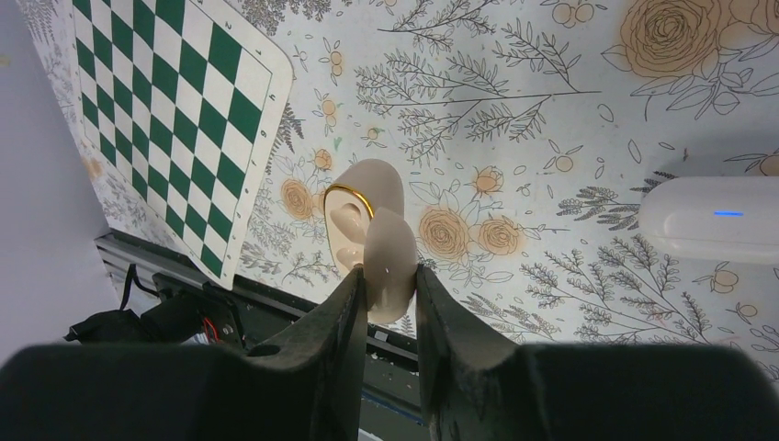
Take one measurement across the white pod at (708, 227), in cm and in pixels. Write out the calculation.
Physical span ≈ 3.9 cm
Edge pixels: (708, 176), (708, 259)
Span in the image = 259 − 176 = 83 px
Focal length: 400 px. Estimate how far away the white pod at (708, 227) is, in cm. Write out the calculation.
Depth = focal length × physical span ÷ span in the image = 400 × 3.9 ÷ 83 = 18.8 cm
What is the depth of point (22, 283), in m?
0.641
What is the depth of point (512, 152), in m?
0.238
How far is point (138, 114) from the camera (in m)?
0.455
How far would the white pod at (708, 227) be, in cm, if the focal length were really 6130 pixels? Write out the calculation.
Depth = focal length × physical span ÷ span in the image = 6130 × 3.9 ÷ 83 = 288.0 cm
